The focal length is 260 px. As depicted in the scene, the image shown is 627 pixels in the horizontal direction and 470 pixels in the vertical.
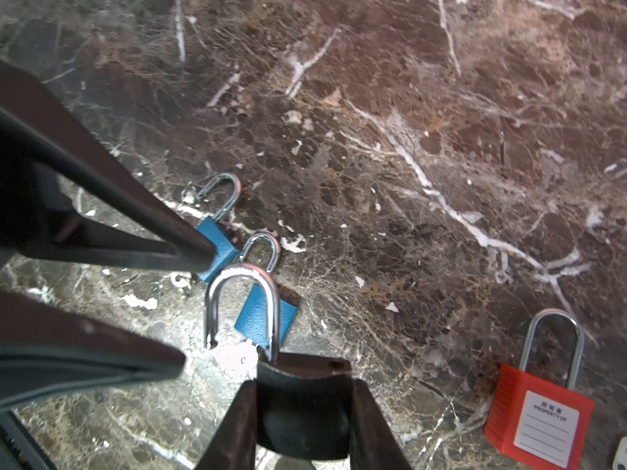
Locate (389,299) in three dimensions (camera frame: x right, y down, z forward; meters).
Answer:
(0.054, 0.044, 0.192)

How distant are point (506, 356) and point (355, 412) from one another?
15.9 centimetres

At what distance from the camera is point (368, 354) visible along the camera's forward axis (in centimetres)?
18.7

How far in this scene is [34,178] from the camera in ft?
0.266

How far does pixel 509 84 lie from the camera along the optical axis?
20.9 cm

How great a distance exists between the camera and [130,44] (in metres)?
0.257

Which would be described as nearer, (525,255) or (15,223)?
(15,223)

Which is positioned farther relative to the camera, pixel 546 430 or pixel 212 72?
pixel 212 72

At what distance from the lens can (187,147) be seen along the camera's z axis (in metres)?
0.231

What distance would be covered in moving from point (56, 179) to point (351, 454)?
133mm

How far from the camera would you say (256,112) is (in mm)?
229

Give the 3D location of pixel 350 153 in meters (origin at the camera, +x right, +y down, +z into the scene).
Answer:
(0.029, -0.060, 0.214)

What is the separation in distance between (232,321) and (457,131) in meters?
0.219

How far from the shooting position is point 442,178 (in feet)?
0.664

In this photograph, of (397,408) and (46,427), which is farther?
(46,427)

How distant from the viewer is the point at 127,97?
0.247 metres

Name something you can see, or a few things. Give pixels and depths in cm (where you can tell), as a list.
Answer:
- marble desk (456,122): 20.9 cm
- blue padlock (220,244)

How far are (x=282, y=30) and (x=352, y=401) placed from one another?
273 millimetres
